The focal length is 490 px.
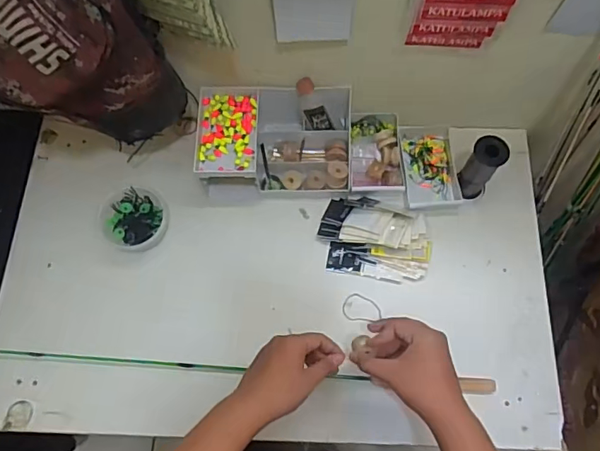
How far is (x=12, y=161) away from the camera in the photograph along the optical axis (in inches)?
31.90

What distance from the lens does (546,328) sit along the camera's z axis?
2.327 ft

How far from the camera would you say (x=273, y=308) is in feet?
2.431

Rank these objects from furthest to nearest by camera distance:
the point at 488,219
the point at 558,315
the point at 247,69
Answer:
the point at 558,315
the point at 488,219
the point at 247,69

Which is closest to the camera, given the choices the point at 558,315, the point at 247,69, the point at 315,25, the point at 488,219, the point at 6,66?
the point at 6,66

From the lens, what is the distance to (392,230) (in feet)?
2.380

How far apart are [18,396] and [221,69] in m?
0.537

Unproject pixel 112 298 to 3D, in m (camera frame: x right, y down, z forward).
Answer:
(-0.287, 0.111, 0.762)

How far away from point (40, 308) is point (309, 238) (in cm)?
41.2

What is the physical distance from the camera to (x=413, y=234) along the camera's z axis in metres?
0.727

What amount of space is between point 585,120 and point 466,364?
0.376 meters

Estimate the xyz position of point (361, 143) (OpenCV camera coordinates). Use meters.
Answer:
(0.100, -0.133, 0.797)

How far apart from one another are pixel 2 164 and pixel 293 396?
1.999 ft

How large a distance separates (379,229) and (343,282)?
9.6cm

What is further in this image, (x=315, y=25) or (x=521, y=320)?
(x=521, y=320)

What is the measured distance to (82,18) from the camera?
1.626ft

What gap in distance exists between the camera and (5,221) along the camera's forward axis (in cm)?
79.4

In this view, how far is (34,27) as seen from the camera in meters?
0.473

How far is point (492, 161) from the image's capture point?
0.688 m

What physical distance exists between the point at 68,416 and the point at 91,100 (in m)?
0.438

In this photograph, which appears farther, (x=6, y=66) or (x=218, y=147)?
(x=218, y=147)

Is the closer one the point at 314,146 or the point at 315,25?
the point at 315,25

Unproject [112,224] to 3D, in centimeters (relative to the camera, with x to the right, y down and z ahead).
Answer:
(-28.2, -0.2, 74.9)
